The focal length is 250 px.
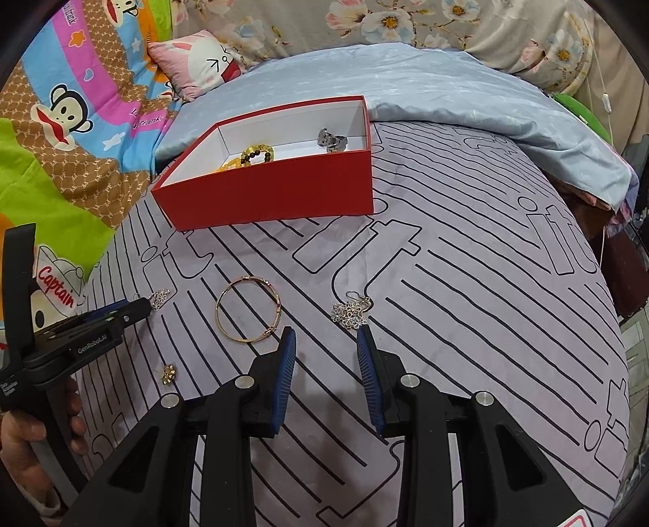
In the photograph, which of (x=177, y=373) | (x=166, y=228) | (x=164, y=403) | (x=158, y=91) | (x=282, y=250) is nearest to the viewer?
(x=164, y=403)

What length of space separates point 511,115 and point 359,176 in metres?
0.394

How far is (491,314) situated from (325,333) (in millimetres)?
122

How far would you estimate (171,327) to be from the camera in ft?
0.625

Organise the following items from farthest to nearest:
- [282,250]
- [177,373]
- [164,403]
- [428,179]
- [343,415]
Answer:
[428,179] > [282,250] > [177,373] > [343,415] > [164,403]

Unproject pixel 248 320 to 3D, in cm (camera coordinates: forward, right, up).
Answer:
(18.5, -6.0, -3.7)

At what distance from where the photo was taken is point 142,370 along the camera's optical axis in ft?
0.556

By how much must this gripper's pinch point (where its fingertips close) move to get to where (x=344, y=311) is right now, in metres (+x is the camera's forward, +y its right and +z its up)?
(0.047, 0.012, 0.009)

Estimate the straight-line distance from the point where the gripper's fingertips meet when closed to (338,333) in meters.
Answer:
0.040

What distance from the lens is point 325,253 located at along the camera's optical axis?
208 millimetres

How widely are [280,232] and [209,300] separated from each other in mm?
90

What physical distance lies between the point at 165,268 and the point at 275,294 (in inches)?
5.64

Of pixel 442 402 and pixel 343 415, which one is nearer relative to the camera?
pixel 442 402

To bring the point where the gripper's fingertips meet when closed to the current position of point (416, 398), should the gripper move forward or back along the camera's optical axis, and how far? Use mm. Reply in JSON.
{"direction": "back", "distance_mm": 62}

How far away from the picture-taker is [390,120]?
342 millimetres

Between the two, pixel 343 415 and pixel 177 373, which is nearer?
pixel 343 415

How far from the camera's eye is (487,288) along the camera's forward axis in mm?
163

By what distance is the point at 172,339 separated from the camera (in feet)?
0.599

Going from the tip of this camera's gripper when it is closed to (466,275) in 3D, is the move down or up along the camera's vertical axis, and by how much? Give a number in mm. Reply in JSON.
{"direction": "up", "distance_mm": 34}

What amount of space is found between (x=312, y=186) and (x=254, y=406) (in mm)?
176

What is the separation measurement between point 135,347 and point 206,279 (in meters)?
0.103

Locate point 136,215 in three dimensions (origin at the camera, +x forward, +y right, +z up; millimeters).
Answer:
(318, -311, 94)

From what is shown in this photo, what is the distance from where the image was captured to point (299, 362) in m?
0.161

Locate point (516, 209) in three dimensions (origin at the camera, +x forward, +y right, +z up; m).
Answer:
(0.200, 0.197, 0.065)

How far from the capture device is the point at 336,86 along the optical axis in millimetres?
414

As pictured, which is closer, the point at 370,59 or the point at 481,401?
the point at 481,401

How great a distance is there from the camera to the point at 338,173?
190mm
